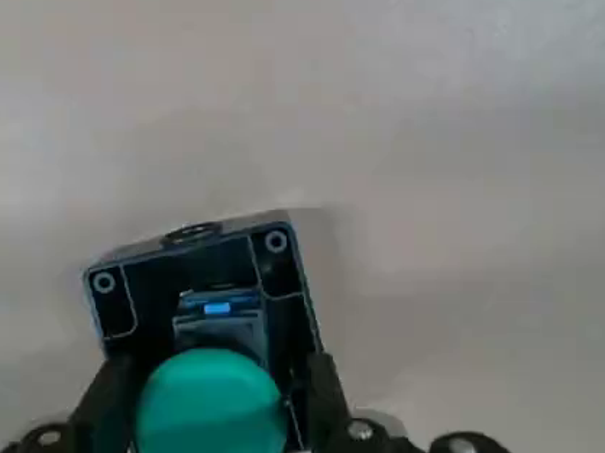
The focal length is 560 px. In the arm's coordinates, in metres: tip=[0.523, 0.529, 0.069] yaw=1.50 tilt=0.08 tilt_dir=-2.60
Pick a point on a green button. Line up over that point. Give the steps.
Green button: pixel (207, 420)
Where the gripper would land: (223, 373)
Gap right in the image ≈ -0.003 m
Gap up in the image ≈ -0.008 m
Image right, in the arm's axes = (cos(yaw), sin(yaw)) = (cos(1.50), sin(1.50)) = (0.071, 0.997)
Image up, in the arm's axes = (-sin(yaw), cos(yaw)) = (-0.997, 0.071)
Move = gap right × image right + gap up × image up = -0.003 × (0.071, 0.997) + (-0.008) × (-0.997, 0.071) = (0.008, -0.004) m
Target = tip + move = (0.523, 0.529) + (0.008, -0.004) = (0.531, 0.525) m
Distance to move = √(0.008² + (-0.004)²) = 0.009 m
Already lined up (within 0.02 m)? 0.009 < 0.02, so yes
